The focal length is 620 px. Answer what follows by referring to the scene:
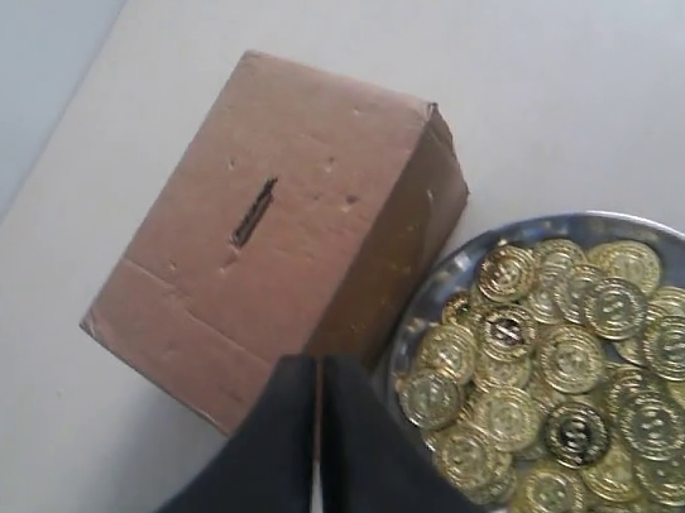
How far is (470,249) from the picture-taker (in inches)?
15.10

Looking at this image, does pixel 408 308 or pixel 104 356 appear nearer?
pixel 408 308

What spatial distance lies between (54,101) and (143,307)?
332 mm

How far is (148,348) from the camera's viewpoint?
33.1 centimetres

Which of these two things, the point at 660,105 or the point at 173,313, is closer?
the point at 173,313

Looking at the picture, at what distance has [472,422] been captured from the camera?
0.353 m

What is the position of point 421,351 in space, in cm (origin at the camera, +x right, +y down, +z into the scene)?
(4.7, 5.7, 37.5)

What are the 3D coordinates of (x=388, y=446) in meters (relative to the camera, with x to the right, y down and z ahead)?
(0.006, 0.025, 0.085)

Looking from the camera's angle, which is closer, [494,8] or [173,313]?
[173,313]

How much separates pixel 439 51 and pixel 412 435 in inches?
10.58

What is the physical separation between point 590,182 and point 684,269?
0.238 ft

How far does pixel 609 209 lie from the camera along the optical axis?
0.374 meters

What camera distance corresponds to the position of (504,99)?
0.421 m

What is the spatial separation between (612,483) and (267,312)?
0.633 feet

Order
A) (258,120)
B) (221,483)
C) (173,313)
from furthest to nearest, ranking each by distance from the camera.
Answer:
(258,120) > (173,313) > (221,483)

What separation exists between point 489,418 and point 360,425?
0.919 feet

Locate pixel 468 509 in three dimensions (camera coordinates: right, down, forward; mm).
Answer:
(14, 28, 72)

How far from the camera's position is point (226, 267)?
331mm

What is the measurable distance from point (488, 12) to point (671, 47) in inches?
4.80

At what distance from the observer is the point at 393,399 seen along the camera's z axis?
0.372m

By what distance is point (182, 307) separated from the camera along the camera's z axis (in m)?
0.332

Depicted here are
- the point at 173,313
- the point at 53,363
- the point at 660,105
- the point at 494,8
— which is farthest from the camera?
the point at 53,363

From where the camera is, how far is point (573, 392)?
0.341 meters
